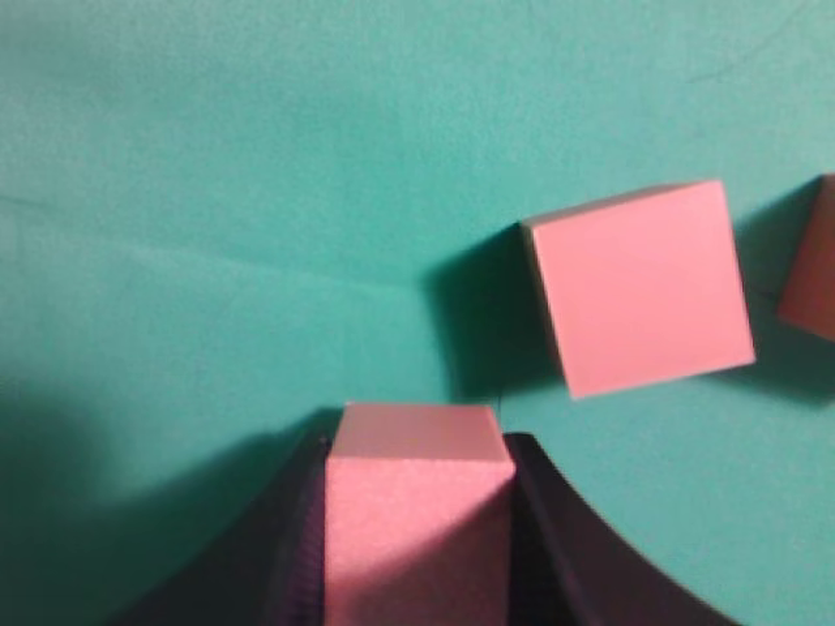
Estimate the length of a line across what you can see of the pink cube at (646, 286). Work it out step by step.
Real size ≈ 3.1 cm
Endpoints: (547, 307), (737, 268)
Size in the image = √((737 - 547)² + (307 - 268)²) = 194 px
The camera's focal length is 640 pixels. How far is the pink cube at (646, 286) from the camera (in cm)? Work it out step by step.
Depth = focal length × real size / size in the image = 640 × 3.1 / 194 = 10.2 cm
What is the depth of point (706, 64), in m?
0.128
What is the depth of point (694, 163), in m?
0.130
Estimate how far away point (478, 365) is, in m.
0.140
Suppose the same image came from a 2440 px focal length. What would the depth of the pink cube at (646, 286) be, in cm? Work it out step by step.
Depth = focal length × real size / size in the image = 2440 × 3.1 / 194 = 39.0 cm
